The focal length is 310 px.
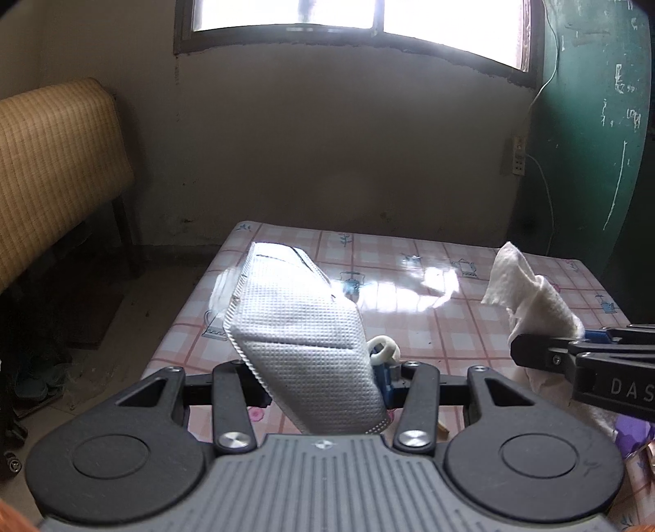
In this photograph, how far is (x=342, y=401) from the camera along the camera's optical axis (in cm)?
10.0

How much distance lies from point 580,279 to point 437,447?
0.735 m

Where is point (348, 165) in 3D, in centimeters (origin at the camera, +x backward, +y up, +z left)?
(-104.4, 40.8, -7.5)

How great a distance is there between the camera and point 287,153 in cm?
100.7

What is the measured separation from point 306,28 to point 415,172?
0.659 meters

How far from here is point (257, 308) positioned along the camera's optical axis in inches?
4.21

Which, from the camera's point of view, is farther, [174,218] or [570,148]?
[174,218]

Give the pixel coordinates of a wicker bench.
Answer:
(53, 164)

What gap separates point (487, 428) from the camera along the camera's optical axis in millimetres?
61

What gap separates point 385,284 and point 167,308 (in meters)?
0.842

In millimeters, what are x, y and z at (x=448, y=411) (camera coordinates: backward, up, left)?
(-302, -149, -136)

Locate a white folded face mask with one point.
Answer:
[303, 332]

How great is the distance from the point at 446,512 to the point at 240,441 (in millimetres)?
47

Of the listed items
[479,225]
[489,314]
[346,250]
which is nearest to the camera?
[489,314]

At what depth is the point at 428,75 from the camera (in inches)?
33.71

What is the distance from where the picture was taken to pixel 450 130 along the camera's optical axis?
968mm

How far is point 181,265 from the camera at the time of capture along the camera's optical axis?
1.190 meters

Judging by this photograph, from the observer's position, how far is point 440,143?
1.000 meters

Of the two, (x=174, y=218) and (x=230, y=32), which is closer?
(x=230, y=32)
